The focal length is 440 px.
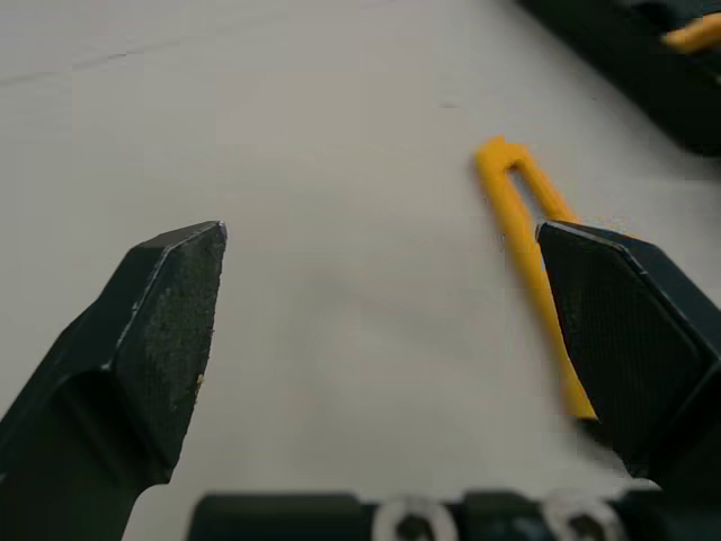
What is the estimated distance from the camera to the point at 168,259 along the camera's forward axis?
0.069 meters

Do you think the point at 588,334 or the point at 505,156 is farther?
the point at 505,156

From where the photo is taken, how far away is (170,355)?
6.8 cm

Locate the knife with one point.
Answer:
(531, 272)

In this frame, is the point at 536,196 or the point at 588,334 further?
the point at 536,196

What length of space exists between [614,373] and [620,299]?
0.012 metres

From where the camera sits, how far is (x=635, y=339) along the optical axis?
0.066 metres

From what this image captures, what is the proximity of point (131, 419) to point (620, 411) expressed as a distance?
73mm

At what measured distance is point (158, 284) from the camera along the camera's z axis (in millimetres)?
65

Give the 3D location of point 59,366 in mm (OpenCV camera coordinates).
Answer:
(-37, 12, 55)

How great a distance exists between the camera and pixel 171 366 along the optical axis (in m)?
0.068

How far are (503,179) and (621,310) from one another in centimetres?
13.8

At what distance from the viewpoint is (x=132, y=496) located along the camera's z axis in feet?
0.210

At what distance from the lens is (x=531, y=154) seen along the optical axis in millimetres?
218

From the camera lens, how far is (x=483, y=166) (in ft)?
0.671

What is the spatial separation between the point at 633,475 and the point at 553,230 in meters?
0.046

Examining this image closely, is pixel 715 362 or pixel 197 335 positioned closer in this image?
pixel 715 362

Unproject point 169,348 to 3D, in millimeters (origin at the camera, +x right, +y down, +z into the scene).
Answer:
(-29, 12, 68)
